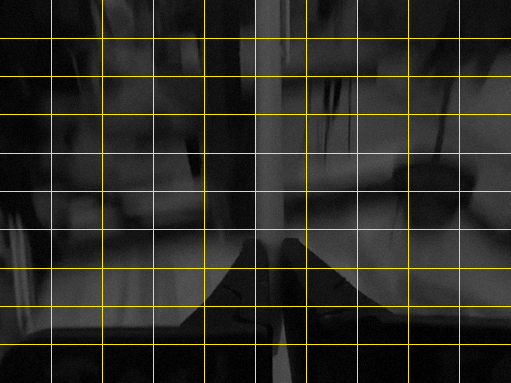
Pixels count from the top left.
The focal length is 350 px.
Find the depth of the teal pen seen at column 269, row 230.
about 10 cm
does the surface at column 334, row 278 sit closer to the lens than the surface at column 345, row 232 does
yes
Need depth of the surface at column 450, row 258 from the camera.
about 53 cm
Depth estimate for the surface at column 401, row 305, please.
about 47 cm
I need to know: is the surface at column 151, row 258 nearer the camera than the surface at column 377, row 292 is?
no
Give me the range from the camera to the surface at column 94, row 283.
about 54 cm
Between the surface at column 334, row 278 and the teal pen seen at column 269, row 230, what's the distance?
about 3 cm
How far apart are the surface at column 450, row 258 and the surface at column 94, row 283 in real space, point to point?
about 56 cm
